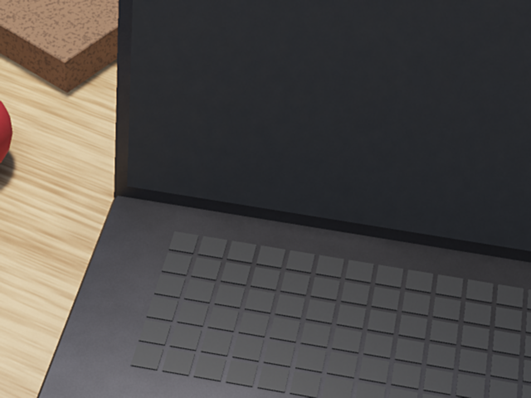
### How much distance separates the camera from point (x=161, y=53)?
roughly 0.807 metres

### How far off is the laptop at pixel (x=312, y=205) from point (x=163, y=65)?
roughly 0.132 metres

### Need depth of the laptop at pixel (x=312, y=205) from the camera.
roughly 0.844 metres

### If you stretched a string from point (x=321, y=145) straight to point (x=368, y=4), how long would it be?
roughly 0.100 metres

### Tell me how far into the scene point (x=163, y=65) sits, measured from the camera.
roughly 0.811 metres

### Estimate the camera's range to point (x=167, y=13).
roughly 0.793 metres

